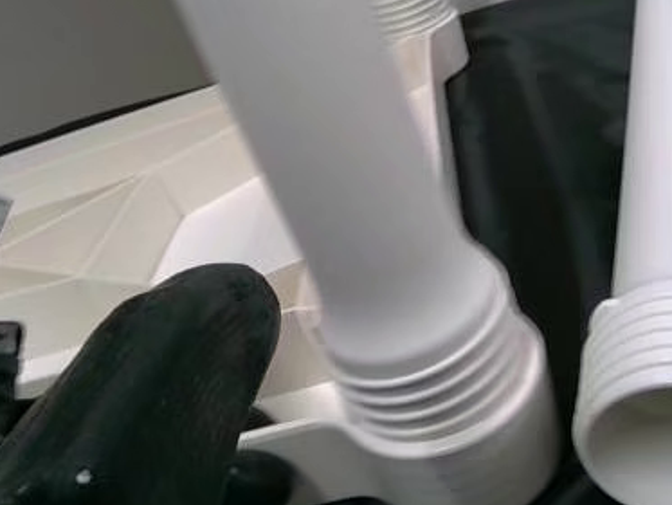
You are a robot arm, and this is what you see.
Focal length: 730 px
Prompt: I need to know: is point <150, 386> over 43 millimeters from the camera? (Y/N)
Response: Y

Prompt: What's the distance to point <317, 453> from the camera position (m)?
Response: About 0.232 meters from the camera.

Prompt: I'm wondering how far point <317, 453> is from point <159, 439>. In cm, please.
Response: Straight line: 16.8 centimeters.

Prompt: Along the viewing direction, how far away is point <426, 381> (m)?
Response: It's about 0.194 meters away.

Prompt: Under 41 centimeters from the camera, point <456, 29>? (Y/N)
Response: N

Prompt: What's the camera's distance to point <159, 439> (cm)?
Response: 7.1 centimeters, roughly.

